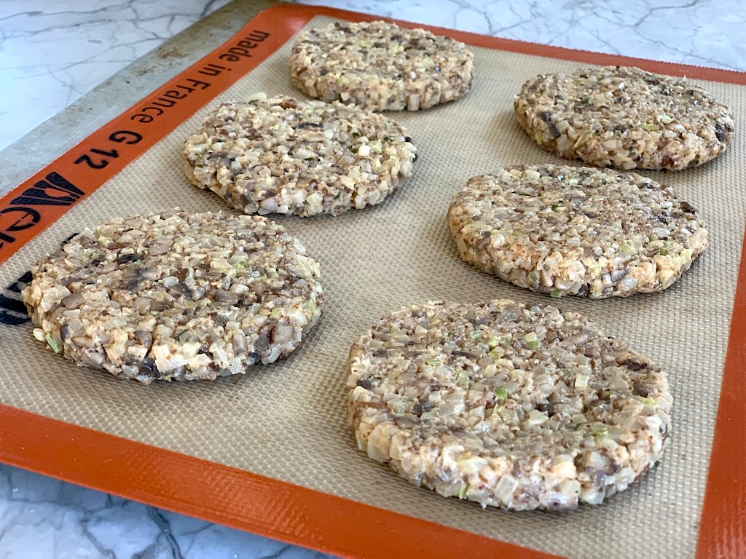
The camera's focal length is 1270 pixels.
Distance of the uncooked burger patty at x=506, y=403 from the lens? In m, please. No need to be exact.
The depth is 0.39 m.
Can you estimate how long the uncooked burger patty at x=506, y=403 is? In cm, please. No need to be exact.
That's around 10 cm.
